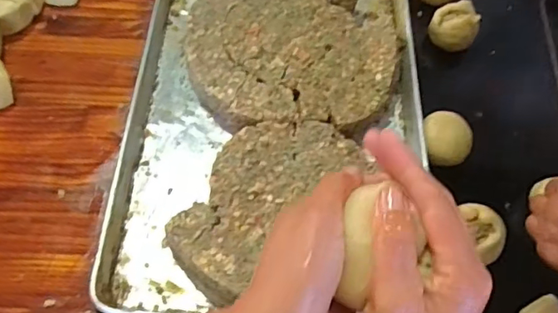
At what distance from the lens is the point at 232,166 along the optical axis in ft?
2.203

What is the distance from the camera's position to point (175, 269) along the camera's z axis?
653 millimetres

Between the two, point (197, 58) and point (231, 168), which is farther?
point (197, 58)

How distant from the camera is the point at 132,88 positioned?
737 mm

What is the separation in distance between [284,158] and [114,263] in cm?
24.7

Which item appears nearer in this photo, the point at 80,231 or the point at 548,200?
the point at 548,200

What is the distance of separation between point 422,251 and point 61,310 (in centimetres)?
46.2

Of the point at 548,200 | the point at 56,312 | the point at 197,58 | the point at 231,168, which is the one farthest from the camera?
the point at 197,58

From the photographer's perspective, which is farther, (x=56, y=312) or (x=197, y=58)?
(x=197, y=58)

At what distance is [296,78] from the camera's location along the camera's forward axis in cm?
75.1

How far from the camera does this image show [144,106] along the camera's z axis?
0.749m

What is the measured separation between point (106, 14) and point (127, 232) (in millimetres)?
362

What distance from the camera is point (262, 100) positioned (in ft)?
2.390

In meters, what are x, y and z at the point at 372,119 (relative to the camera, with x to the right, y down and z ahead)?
(0.138, -0.054, 0.788)

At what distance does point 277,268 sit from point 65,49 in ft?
2.033

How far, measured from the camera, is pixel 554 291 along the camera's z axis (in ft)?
2.147

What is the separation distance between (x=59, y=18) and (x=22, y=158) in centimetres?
24.7

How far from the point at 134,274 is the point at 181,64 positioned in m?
0.336

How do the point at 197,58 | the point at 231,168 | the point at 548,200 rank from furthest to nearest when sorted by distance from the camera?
the point at 197,58, the point at 231,168, the point at 548,200

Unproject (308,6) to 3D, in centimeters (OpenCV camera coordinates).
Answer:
(4.6, -23.7, 82.7)

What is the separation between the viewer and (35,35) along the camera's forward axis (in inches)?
30.66

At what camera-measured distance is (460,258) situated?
0.275 m

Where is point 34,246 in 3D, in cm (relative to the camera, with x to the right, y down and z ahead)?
(-28.8, 10.5, 62.1)
